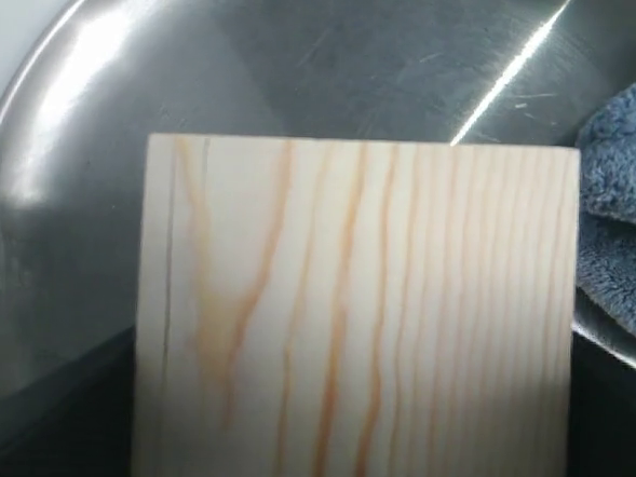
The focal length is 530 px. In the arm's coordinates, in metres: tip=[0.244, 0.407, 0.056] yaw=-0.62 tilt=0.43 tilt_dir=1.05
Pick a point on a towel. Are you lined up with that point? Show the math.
Towel: pixel (634, 234)
Where the gripper would land: (351, 386)
Gap right in the picture ≈ 0.083 m
Gap up in the picture ≈ 0.039 m
Picture right, in the arm's axes = (cos(yaw), sin(yaw)) = (cos(-0.62), sin(-0.62)) = (0.814, -0.581)
Picture up, in the arm's axes = (-sin(yaw), cos(yaw)) = (0.581, 0.814)
Move = gap right × picture right + gap up × picture up = 0.083 × (0.814, -0.581) + 0.039 × (0.581, 0.814) = (0.090, -0.016) m
New position = tip + move = (0.244, 0.407) + (0.090, -0.016) = (0.334, 0.391) m
Length of the move = √(0.090² + (-0.016)²) = 0.091 m
Lined up (within 0.02 m)? 0.091 ≥ 0.02, so no
